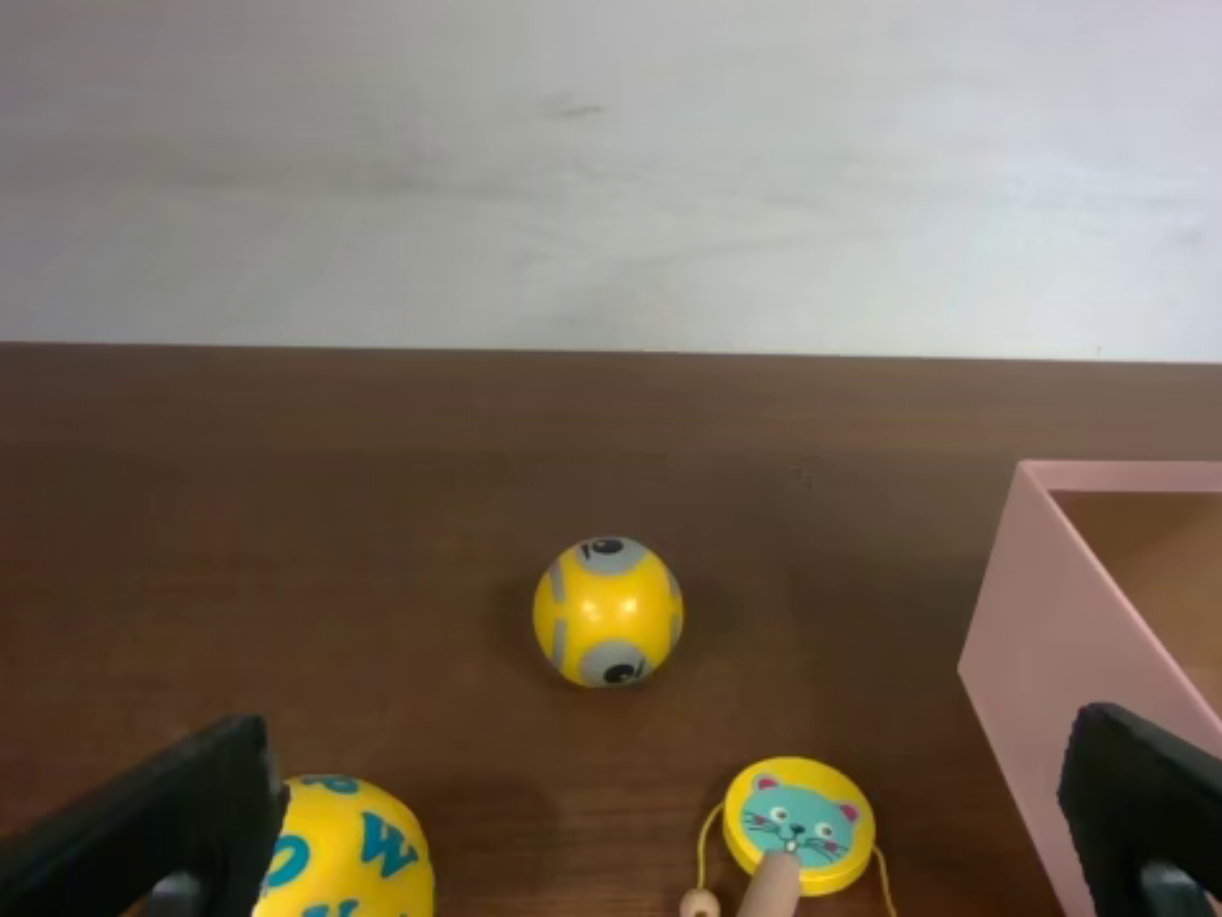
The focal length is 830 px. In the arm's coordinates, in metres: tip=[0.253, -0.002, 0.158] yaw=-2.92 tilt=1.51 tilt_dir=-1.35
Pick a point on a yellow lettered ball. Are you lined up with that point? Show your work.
Yellow lettered ball: pixel (607, 610)
Spot straight below the gripper: below the picture
Error right in the picture ≈ -0.022 m
Error up in the picture ≈ 0.171 m
Picture right, in the arm's axes = (cos(yaw), sin(yaw)) = (cos(-2.92), sin(-2.92)) = (-0.976, -0.220)
Picture up, in the arm's axes = (-sin(yaw), cos(yaw)) = (0.220, -0.976)
Move = error right × picture right + error up × picture up = -0.022 × (-0.976, -0.220) + 0.171 × (0.220, -0.976) = (0.059, -0.162) m
Goal = tip + move = (0.253, -0.002) + (0.059, -0.162) = (0.312, -0.164) m
Distance to move = √(0.059² + (-0.162)²) = 0.172 m
Lined up (within 0.02 m)? 0.172 ≥ 0.02, so no
